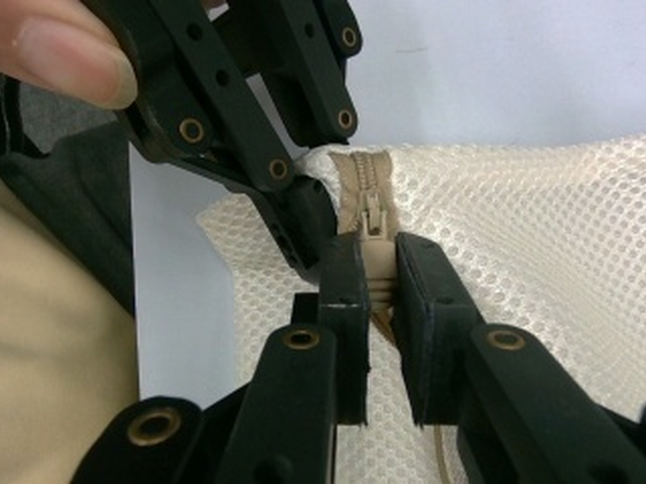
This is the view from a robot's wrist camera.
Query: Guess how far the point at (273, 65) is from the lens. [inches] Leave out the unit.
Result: 5.1
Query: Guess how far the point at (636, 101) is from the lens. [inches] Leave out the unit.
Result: 6.5
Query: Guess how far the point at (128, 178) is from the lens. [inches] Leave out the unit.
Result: 10.0
